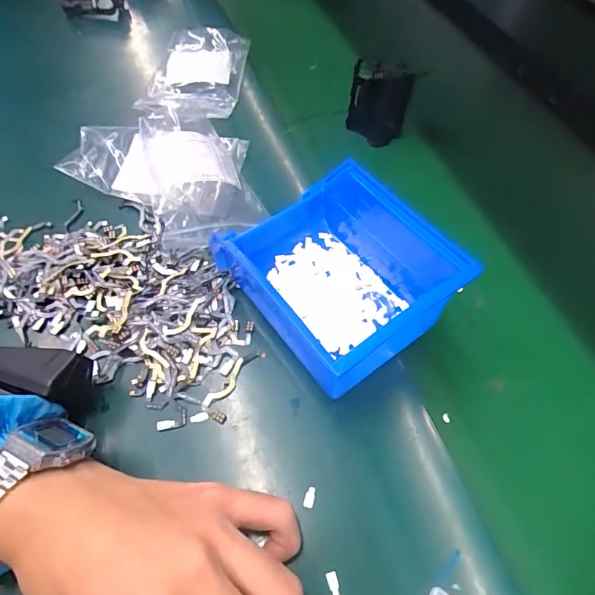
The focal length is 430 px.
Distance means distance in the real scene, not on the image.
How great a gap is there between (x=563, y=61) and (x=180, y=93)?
63.2cm

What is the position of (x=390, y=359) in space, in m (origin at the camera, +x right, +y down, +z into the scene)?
(0.062, 0.041, 0.282)

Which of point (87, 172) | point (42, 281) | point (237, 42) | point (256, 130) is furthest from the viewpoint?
point (237, 42)

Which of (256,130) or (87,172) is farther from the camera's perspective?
(256,130)

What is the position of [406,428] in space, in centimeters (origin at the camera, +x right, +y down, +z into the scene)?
(6.7, 8.1, 26.2)

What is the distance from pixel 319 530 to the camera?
23.5 cm

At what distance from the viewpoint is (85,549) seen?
17.3cm

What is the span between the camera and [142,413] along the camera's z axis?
0.894 ft

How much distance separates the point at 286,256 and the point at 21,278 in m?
0.202

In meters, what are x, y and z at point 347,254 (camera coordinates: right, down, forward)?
(0.039, -0.034, 0.331)

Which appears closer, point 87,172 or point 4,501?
point 4,501

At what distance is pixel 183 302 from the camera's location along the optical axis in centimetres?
30.8

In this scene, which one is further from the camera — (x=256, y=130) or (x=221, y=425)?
(x=256, y=130)

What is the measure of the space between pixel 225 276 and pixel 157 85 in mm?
277

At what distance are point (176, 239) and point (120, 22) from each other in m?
0.427

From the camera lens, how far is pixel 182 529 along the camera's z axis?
0.593 feet

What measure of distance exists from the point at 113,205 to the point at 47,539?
10.65 inches

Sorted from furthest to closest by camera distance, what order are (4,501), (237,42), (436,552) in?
(237,42)
(436,552)
(4,501)

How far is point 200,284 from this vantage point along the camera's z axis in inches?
12.55

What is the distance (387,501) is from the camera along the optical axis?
0.789 feet

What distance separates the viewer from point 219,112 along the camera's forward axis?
0.447m

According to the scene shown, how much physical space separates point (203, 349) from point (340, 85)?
39.9 cm

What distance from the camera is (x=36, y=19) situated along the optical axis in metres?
0.586
